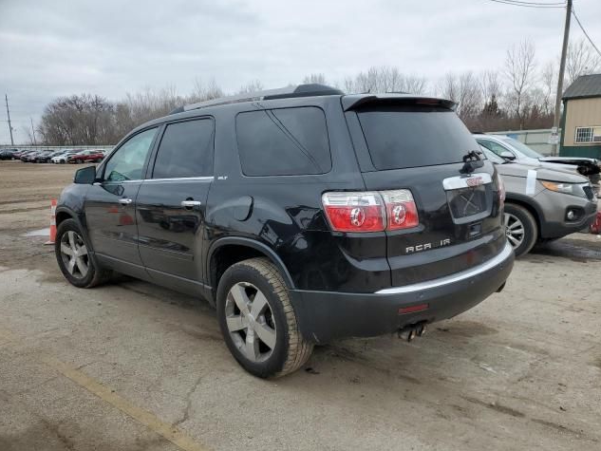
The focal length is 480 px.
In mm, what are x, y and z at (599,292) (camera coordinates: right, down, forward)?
(3133, 706, 5043)

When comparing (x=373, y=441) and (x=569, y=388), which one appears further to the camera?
(x=569, y=388)

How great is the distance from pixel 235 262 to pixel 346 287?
1.08 meters

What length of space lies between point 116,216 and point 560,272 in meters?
5.16

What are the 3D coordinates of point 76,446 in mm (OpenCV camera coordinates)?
(-1237, 1221, 2654)

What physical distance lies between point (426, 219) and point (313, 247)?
687mm

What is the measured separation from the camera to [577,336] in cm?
394

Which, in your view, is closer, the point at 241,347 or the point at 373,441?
the point at 373,441

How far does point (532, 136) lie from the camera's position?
31635 millimetres

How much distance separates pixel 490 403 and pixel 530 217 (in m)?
4.06

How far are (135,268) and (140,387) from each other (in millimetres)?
1487

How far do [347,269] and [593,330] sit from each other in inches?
104

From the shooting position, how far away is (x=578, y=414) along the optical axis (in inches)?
112

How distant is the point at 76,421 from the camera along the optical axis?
2.89 metres

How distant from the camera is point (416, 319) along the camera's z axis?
2.81 m

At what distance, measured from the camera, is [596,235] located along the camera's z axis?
26.5 feet

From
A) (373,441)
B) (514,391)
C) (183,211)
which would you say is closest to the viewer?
(373,441)

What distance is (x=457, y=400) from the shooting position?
3035 mm

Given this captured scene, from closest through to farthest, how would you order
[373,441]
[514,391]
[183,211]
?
[373,441], [514,391], [183,211]

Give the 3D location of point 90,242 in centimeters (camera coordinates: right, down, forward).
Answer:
(-220, 18, 505)

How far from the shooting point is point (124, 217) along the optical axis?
4405 millimetres

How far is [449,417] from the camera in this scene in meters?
2.85
